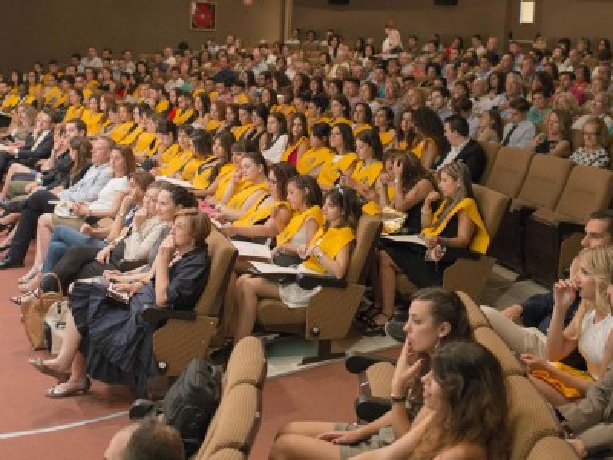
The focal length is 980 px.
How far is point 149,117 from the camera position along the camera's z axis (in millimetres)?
9429

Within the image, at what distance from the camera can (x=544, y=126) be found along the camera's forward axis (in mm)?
7680

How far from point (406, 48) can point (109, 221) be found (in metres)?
10.5

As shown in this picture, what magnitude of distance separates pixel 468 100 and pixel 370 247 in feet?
11.9

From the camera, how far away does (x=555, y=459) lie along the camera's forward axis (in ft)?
7.20

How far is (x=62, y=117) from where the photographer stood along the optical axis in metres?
11.6

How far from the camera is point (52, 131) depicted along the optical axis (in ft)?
31.4

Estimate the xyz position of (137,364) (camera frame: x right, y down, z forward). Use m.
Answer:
(-0.76, 0.61, 4.48)

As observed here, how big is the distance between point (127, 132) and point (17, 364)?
5.30 metres

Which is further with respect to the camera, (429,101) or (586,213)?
(429,101)

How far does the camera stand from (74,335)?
15.0 ft

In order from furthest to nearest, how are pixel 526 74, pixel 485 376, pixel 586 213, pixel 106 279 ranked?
pixel 526 74, pixel 586 213, pixel 106 279, pixel 485 376

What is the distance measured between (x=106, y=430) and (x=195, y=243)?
93cm

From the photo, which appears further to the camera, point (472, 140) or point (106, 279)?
point (472, 140)

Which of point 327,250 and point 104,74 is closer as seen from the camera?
point 327,250

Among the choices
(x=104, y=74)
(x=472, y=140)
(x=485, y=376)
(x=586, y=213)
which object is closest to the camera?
(x=485, y=376)

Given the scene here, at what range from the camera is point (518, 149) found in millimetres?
6581

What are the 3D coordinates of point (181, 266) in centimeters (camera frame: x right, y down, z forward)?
(-57, 16, 452)

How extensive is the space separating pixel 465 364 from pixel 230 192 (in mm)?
4463

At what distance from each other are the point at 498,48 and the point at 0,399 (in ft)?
39.2

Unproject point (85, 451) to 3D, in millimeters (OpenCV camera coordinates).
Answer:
(-895, 897, 4016)

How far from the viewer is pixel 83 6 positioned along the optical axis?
1845cm

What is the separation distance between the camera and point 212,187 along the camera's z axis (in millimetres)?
7238
